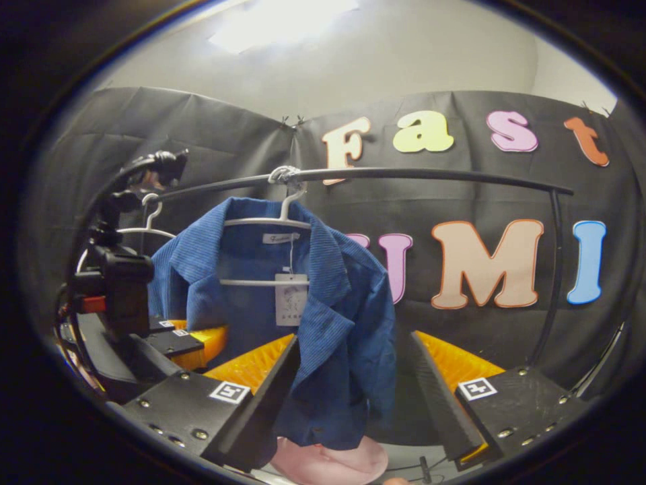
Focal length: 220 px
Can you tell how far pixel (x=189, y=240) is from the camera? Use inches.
about 8.6 in

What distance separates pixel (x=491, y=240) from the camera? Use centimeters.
about 48.5 cm

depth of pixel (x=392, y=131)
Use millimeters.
about 759 mm

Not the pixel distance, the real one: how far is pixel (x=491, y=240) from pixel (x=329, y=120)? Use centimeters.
about 103.9 cm

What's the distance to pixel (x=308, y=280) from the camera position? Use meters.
about 0.310 m

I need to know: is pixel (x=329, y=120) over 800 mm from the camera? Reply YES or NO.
YES

